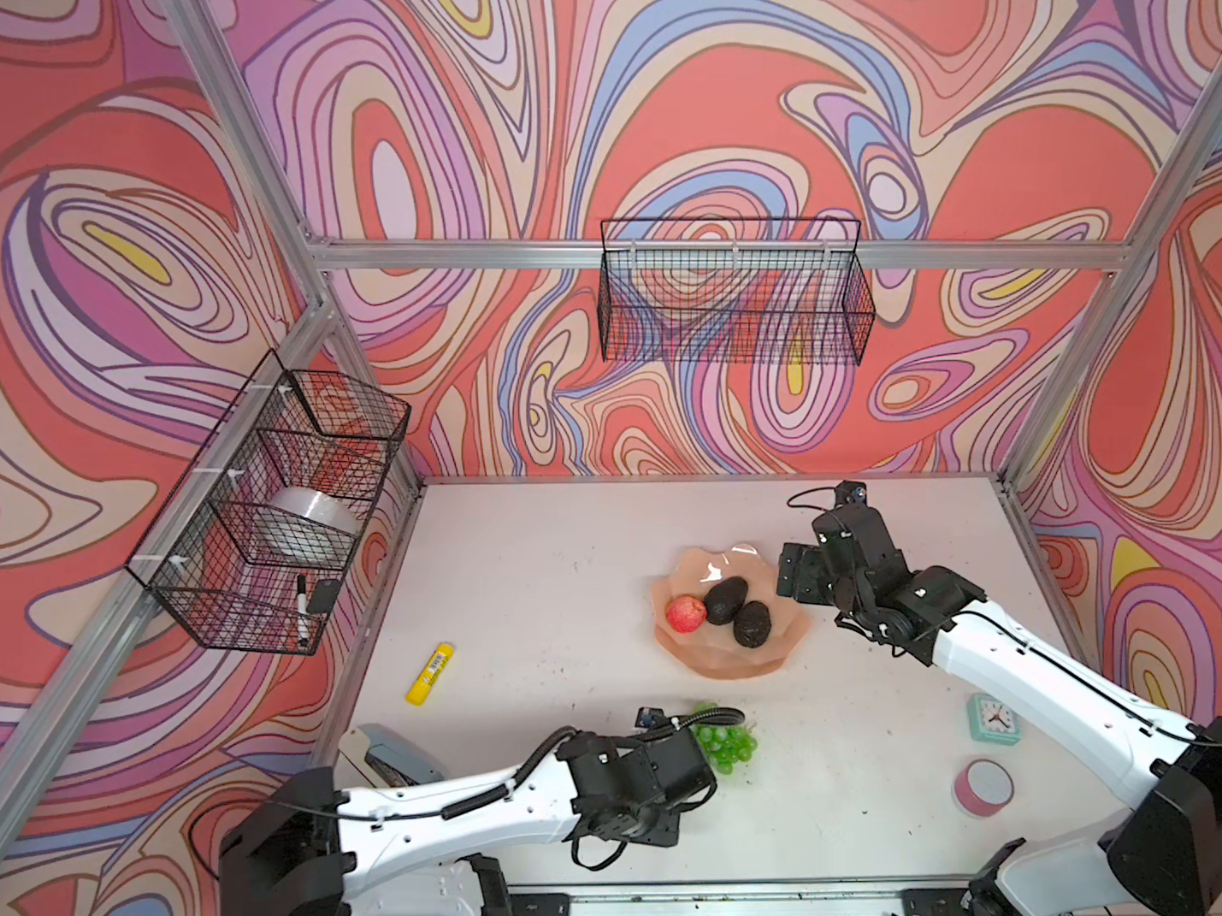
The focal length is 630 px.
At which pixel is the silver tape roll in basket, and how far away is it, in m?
(324, 517), 0.755 m
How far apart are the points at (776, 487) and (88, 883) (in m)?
1.098
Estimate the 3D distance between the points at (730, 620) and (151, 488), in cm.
73.9
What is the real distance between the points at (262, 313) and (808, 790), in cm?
98.0
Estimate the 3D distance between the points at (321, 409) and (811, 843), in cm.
97.0
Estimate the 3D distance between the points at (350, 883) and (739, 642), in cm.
63.5
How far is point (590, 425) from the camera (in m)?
1.184
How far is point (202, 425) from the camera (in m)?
0.723
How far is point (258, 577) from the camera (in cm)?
76.7
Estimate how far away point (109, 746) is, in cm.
60.7
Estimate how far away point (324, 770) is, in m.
0.451
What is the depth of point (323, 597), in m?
0.747
